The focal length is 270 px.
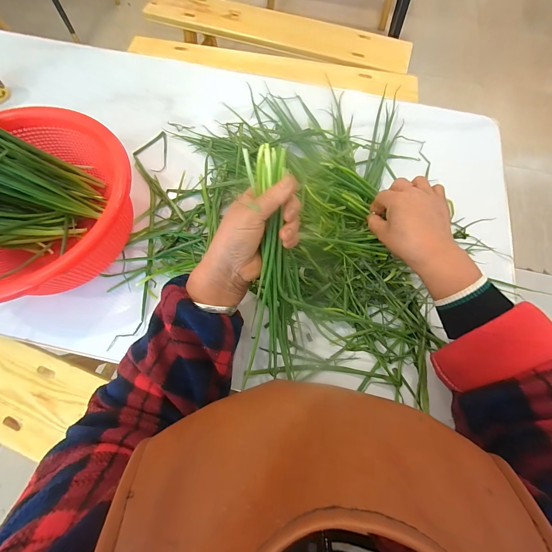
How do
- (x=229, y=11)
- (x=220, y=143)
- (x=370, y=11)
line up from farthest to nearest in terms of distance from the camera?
(x=370, y=11) → (x=229, y=11) → (x=220, y=143)

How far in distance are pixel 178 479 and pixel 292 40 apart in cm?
145.6

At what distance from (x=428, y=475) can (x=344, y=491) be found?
0.275 feet

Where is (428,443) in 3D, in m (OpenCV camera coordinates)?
(0.123, 0.134, 0.213)

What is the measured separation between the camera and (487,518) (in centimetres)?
16.0

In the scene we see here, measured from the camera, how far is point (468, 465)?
0.645 ft

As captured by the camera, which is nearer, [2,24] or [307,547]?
[307,547]

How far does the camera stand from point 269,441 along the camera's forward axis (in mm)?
221

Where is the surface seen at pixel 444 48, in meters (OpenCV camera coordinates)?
(1.158, -1.567, 1.828)

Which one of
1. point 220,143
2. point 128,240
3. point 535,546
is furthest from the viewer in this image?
point 220,143

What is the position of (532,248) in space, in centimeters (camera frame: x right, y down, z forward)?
(127.4, -13.5, 132.1)

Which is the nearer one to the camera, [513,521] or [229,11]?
[513,521]

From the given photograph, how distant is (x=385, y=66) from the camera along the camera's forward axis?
3.296ft

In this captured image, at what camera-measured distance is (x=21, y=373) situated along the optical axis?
0.614 meters

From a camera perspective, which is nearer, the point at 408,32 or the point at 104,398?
the point at 104,398

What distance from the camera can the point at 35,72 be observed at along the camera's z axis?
21.73 inches

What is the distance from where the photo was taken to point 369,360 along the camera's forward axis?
37.3cm

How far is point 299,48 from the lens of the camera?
110.4 centimetres

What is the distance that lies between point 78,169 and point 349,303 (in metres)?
0.471

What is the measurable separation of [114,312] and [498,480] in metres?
0.452

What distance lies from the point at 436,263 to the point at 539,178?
6.139ft

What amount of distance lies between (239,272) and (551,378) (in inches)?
12.54

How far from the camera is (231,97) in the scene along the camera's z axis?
1.770ft
